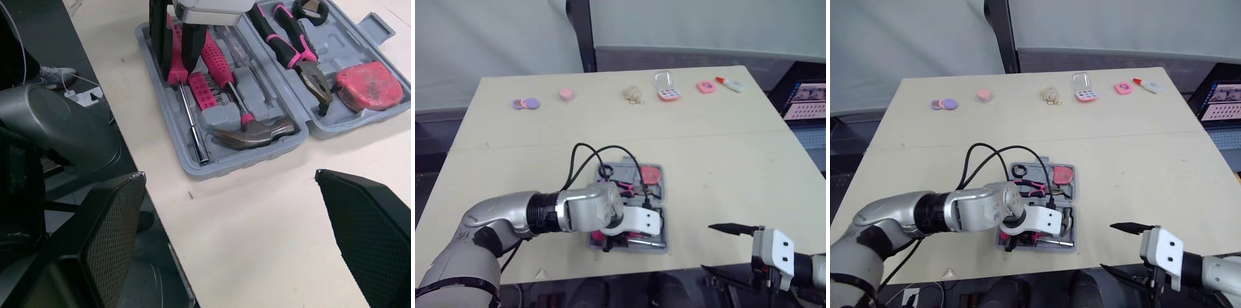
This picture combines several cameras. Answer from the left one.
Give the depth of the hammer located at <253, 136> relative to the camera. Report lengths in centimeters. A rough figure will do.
Roughly 23 centimeters.
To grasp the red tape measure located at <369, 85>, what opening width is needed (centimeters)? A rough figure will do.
Around 6 centimeters across.
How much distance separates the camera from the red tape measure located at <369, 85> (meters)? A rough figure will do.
It's roughly 0.25 meters from the lens.
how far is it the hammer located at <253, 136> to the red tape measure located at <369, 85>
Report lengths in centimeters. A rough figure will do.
13 centimeters or so.
